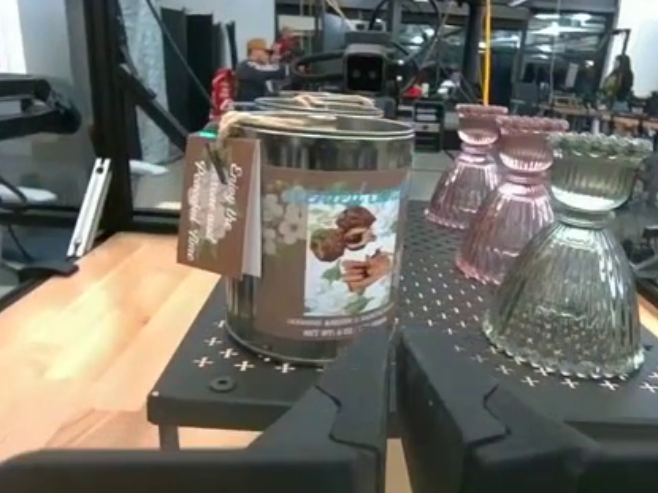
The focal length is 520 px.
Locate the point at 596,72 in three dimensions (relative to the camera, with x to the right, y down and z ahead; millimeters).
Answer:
(2582, -1679, 4863)

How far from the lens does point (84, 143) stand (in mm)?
973

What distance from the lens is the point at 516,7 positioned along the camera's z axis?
4990 mm

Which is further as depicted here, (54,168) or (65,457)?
(54,168)

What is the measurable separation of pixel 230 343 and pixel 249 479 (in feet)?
0.613

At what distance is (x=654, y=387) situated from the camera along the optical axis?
0.199 m

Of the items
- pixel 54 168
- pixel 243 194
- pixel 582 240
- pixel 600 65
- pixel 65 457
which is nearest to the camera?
pixel 65 457

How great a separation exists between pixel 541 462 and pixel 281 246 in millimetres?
147

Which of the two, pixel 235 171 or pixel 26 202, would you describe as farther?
pixel 26 202

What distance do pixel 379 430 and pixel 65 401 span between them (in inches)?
15.75

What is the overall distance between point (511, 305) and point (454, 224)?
0.186 meters

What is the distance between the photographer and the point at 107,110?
0.731 metres

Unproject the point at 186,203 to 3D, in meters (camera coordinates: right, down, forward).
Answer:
(-0.054, -0.016, 0.198)

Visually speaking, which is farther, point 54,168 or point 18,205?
point 54,168

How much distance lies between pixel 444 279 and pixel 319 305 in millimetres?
128

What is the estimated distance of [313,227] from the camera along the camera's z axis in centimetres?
18.5

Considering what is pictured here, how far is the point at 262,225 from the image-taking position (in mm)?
188

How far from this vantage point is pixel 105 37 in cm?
69.9

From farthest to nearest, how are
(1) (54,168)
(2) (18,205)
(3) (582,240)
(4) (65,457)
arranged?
(1) (54,168)
(2) (18,205)
(3) (582,240)
(4) (65,457)

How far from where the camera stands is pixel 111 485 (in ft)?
0.115

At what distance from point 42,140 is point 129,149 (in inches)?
11.98

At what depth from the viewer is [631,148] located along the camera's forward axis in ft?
0.658

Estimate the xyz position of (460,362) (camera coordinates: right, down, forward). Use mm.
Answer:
(21, 18, 81)
